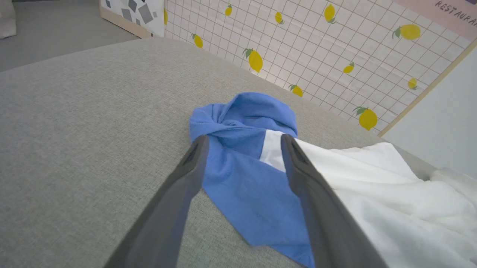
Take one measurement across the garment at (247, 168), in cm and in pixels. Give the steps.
Physical size ≈ 16.4 cm
Edge pixels: (238, 94), (258, 245)
Apparent size = √((258 − 238)² + (245 − 94)²) = 152 px
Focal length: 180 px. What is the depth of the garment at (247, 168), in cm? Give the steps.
Distance from the camera = focal length × physical size / apparent size = 180 × 16.4 / 152 = 19.4 cm
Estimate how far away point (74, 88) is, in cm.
23.2
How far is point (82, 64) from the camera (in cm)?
27.8
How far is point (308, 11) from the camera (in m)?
0.705
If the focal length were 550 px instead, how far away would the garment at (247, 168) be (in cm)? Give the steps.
Distance from the camera = focal length × physical size / apparent size = 550 × 16.4 / 152 = 59.3 cm
